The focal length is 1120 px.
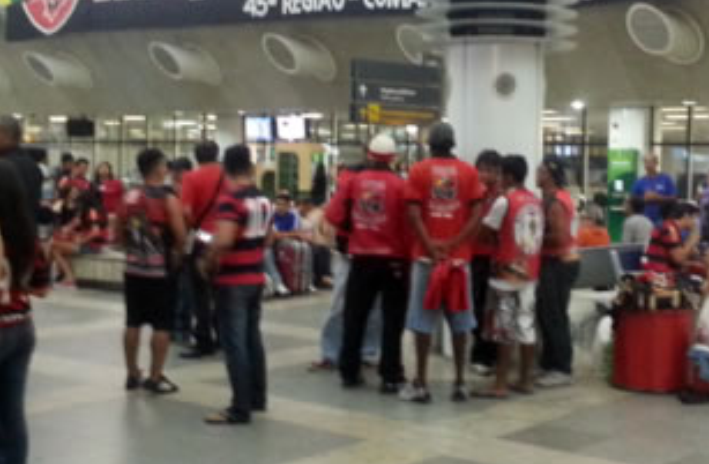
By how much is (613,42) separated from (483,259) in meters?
12.8

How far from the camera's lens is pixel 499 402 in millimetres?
7372

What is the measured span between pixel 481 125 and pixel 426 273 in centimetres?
205

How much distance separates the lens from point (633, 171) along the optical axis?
21189 mm

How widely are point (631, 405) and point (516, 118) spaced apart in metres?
2.78

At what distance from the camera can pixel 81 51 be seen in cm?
2807

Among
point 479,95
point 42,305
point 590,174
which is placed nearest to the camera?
point 479,95

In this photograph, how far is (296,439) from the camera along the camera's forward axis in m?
6.31

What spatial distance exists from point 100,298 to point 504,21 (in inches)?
240

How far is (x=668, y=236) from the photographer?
792 centimetres

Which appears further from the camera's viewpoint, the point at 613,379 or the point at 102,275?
the point at 102,275

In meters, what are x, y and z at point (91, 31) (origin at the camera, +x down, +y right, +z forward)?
(-4.59, -6.01, 26.18)

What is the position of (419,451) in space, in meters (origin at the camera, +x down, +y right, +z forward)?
(1.20, 0.35, 6.07)

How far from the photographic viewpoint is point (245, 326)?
6.72 meters

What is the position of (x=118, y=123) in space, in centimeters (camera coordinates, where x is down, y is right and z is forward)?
(-298, -648, 3139)

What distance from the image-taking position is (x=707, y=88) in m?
19.3

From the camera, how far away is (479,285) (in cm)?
801

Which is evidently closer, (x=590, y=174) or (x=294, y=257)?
(x=294, y=257)

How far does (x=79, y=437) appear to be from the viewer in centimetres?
636

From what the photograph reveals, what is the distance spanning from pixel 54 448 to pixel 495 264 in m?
3.12

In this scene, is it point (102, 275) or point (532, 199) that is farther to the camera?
point (102, 275)

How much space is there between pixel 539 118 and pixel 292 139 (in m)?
17.4

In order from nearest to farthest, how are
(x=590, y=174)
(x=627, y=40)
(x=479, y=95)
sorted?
(x=479, y=95), (x=627, y=40), (x=590, y=174)
